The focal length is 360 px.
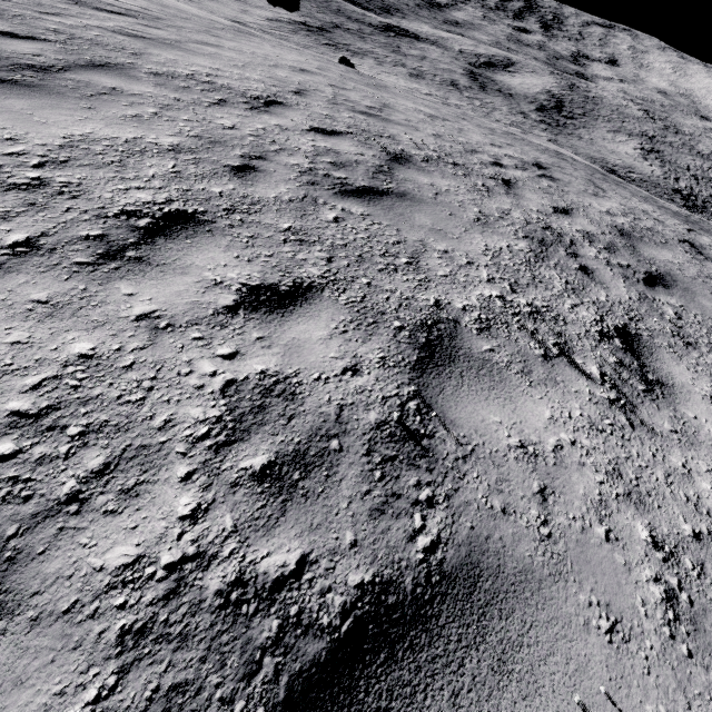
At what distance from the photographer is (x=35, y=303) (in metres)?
1.85

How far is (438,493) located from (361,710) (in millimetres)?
849

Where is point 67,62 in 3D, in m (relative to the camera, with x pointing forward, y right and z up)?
(4.45, -3.60, 3.66)

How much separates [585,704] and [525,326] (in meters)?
2.40

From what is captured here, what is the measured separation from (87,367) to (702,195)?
7771 cm

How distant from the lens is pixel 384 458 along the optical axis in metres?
1.78

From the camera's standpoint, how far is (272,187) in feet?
11.6

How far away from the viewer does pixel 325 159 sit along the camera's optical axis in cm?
448

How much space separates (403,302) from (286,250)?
3.32 feet

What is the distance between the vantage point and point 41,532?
4.01 feet

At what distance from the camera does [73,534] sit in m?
1.24

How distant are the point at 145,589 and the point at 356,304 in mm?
1957

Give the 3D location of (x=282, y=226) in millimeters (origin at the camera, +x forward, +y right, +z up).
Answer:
(3066, -637, 1116)

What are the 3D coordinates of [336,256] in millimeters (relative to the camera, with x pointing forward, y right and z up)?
(2986, -163, 835)

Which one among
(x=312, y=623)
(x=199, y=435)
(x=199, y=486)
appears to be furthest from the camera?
(x=199, y=435)

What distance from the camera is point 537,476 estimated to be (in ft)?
6.47

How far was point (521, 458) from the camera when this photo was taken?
2.02 metres

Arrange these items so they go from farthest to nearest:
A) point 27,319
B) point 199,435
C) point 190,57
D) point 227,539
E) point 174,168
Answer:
1. point 190,57
2. point 174,168
3. point 27,319
4. point 199,435
5. point 227,539

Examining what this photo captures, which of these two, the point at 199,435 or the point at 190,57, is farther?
the point at 190,57

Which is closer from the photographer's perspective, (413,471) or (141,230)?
(413,471)

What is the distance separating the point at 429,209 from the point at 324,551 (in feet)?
13.2

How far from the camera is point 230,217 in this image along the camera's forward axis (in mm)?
2932

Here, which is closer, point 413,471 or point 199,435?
point 199,435
